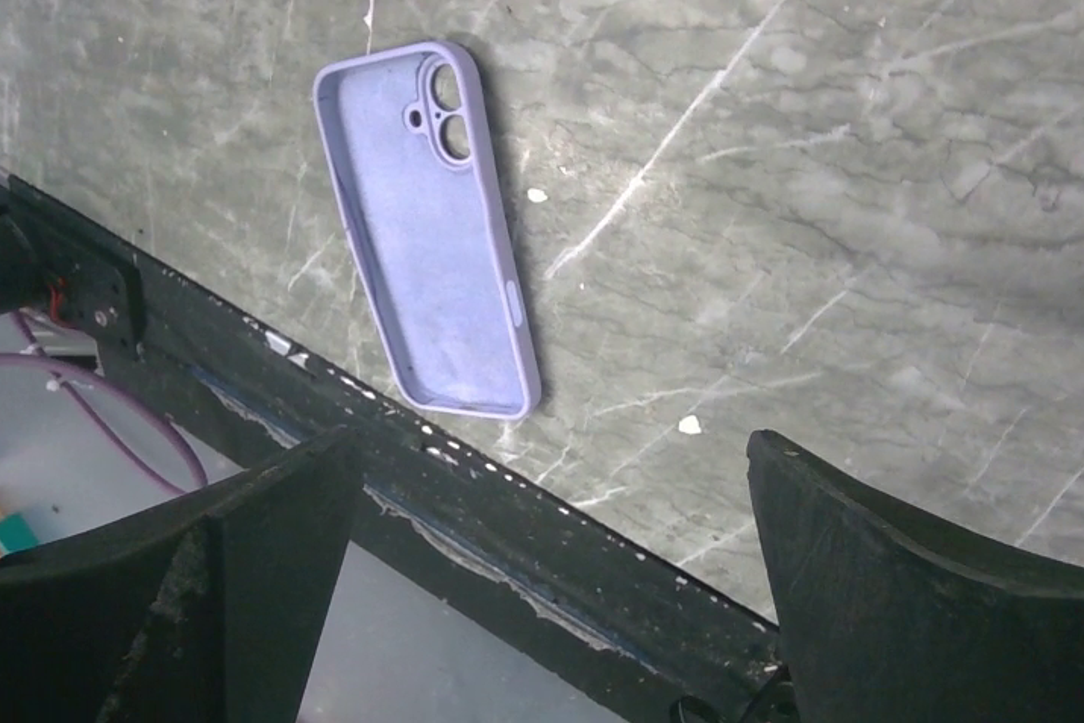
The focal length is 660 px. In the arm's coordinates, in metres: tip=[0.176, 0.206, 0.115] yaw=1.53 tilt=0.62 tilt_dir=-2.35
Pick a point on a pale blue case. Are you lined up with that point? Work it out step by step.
Pale blue case: at (420, 202)
Going straight down, the gripper lands at: (702, 290)
Offset right in the picture ≈ -0.119 m
Offset up in the picture ≈ 0.020 m
Picture right, in the arm's axes = (cos(yaw), sin(yaw)) = (cos(1.53), sin(1.53)) = (0.041, 0.999)
Picture up, in the arm's axes = (-sin(yaw), cos(yaw)) = (-0.999, 0.041)
Move = offset right · picture right + offset up · picture up = -0.119 · (0.041, 0.999) + 0.020 · (-0.999, 0.041) = (-0.025, -0.118) m
New position = tip + move = (0.176, 0.206) + (-0.025, -0.118) = (0.151, 0.088) m
Length of the move = √((-0.025)² + (-0.118)²) = 0.121 m
Lined up (within 0.02 m)? 0.121 ≥ 0.02, so no
